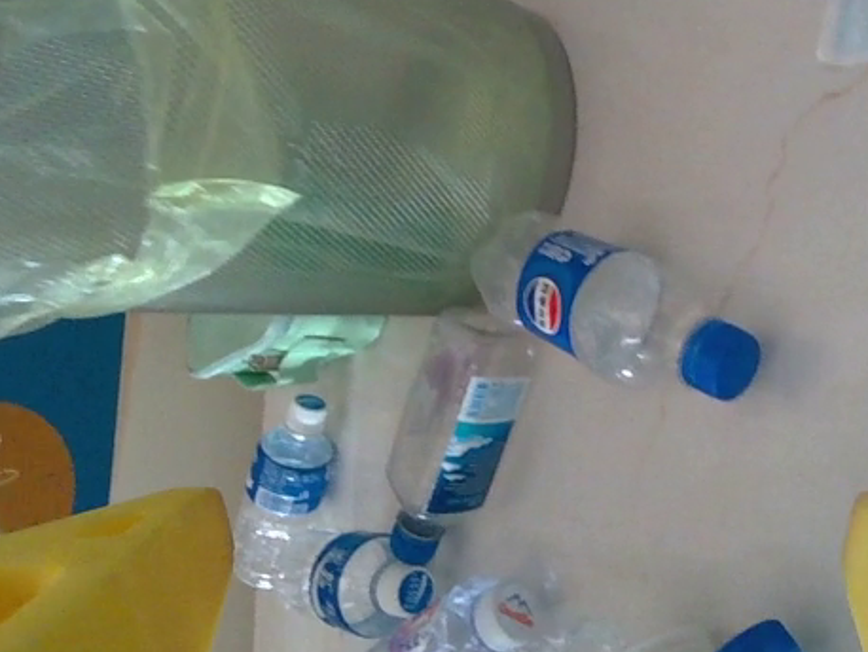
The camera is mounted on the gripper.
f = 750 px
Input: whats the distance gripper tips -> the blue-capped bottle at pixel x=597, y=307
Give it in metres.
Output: Close to 0.229m.
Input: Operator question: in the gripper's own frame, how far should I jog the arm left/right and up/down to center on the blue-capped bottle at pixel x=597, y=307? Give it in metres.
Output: It's 0.027m to the right and 0.090m down.
